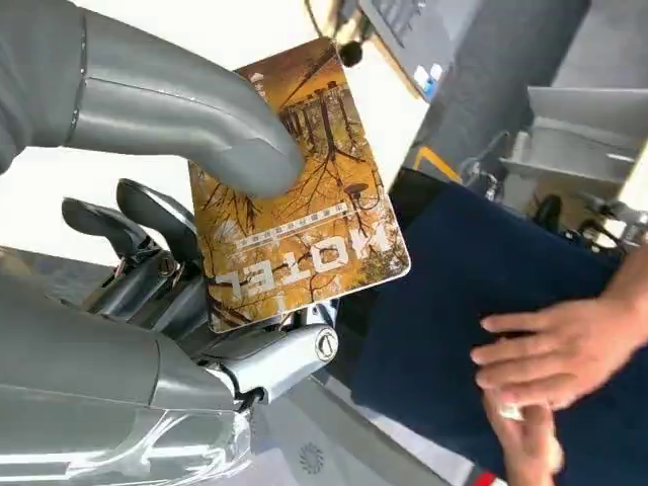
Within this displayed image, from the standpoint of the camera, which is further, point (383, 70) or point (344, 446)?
point (344, 446)

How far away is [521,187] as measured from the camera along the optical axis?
2954mm

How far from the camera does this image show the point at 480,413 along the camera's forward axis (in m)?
0.54

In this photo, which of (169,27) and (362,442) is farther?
(362,442)

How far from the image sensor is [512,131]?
9.291 ft

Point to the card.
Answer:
(302, 193)

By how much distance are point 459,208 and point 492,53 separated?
6.589 ft

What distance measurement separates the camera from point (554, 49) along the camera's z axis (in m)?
2.82

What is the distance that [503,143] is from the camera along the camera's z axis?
2.79 m

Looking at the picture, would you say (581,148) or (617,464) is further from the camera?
(581,148)

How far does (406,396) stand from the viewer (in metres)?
0.61

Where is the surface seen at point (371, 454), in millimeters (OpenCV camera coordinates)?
(138, 632, 1310)

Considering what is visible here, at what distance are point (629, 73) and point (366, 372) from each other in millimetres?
2939

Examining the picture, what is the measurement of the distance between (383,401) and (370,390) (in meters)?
0.03

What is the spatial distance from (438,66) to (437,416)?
1.498ft

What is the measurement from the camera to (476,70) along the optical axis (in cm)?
223.5

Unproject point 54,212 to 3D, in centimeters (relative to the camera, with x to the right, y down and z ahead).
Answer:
(-19.4, -2.2, 30.1)

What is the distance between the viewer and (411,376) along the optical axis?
0.60 metres
